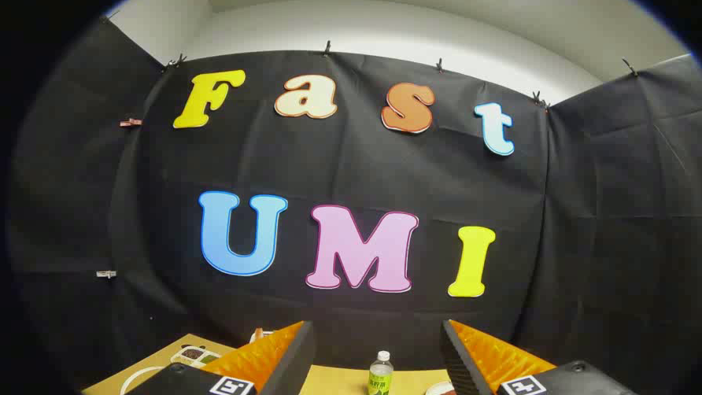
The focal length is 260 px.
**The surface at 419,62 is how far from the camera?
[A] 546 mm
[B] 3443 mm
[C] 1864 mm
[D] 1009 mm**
[D] 1009 mm

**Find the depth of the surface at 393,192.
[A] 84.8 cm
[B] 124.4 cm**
[A] 84.8 cm

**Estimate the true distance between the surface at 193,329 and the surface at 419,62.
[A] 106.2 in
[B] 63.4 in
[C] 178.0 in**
[B] 63.4 in

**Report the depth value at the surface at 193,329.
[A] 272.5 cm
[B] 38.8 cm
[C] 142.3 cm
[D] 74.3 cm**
[D] 74.3 cm

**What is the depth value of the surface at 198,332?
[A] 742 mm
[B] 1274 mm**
[A] 742 mm

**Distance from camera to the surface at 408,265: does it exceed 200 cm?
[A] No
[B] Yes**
[A] No

